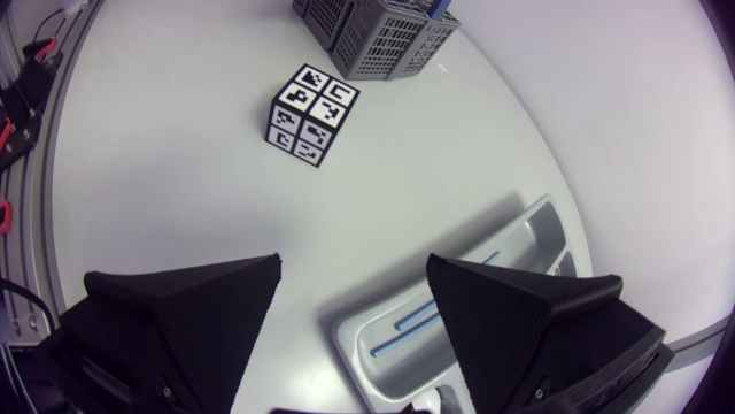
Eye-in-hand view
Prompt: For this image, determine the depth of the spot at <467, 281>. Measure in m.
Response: About 0.073 m

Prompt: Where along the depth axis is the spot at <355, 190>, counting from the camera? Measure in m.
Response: About 0.256 m

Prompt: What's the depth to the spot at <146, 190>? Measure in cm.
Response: About 17.4 cm

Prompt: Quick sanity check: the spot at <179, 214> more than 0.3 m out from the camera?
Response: Nope

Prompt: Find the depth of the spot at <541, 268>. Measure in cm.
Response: About 27.2 cm

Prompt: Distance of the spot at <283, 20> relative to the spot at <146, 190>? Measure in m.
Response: About 0.314 m

